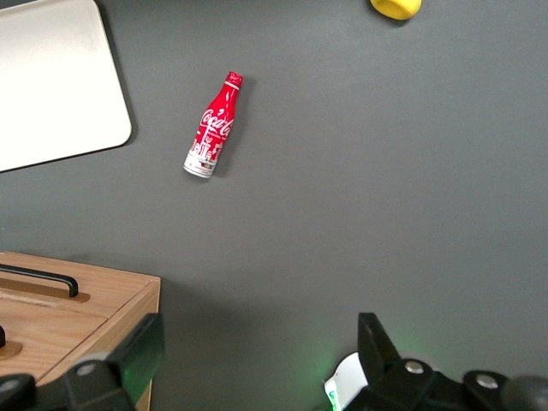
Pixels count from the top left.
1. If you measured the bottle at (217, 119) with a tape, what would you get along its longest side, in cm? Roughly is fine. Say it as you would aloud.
Nineteen centimetres
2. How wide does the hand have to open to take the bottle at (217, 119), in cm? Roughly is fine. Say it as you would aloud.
Five centimetres
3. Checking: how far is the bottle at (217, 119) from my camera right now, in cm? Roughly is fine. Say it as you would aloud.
Fifty-six centimetres
